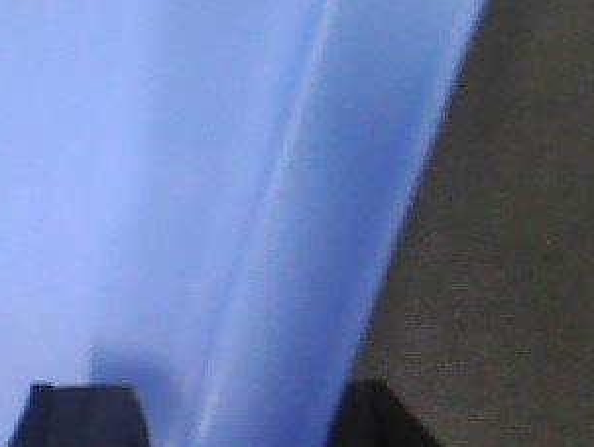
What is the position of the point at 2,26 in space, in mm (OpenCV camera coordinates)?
(-43, -29, 137)

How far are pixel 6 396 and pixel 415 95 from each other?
7.7cm

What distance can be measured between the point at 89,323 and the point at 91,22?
4.4cm

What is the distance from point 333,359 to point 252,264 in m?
0.020

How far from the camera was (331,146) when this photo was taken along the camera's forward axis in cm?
13.1

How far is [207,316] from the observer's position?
13.7 cm

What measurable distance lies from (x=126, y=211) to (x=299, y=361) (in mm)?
32

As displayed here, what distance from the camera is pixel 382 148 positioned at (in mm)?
147

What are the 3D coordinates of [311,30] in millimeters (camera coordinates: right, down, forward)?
(2, -25, 128)

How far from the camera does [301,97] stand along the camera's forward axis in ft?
0.419

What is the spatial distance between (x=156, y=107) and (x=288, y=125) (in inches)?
0.75

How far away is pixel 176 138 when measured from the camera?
134 mm

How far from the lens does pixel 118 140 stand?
136 mm

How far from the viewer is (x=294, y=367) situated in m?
0.130

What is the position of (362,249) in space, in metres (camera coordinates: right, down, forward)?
(0.010, 0.004, 0.150)

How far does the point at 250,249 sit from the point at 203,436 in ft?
0.087

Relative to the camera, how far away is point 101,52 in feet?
0.441

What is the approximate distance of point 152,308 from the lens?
0.460 ft
